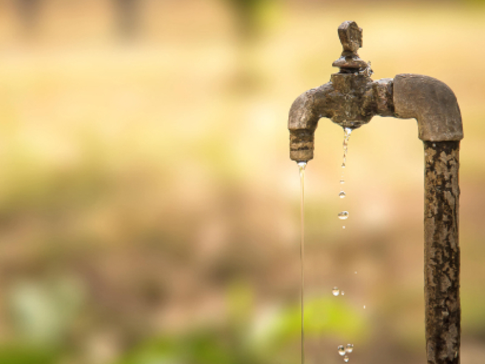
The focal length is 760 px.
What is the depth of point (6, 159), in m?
0.687
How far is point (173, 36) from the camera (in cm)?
68.9
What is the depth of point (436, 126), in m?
0.458
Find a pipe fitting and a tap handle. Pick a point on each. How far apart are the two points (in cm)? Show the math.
Pipe fitting: at (428, 107), depth: about 46.0 cm
Tap handle: at (350, 36), depth: about 47.4 cm
Difference across the image: about 6.3 cm
Depth difference = 47.4 - 46.0 = 1.4 cm
Straight-line distance = sqrt(difference across the image^2 + depth difference^2) = sqrt(6.3^2 + 1.4^2) = 6.5 cm
